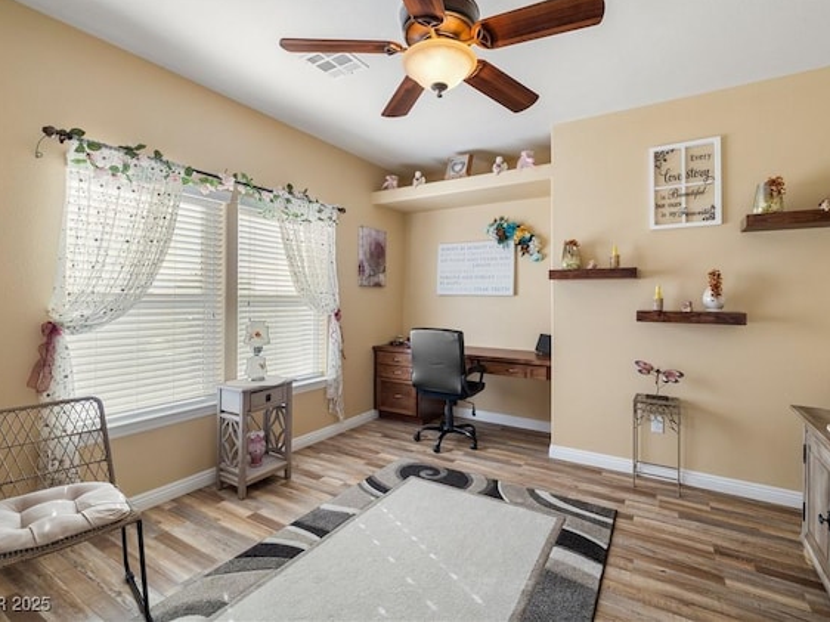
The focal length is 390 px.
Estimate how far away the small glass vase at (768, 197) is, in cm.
233.0
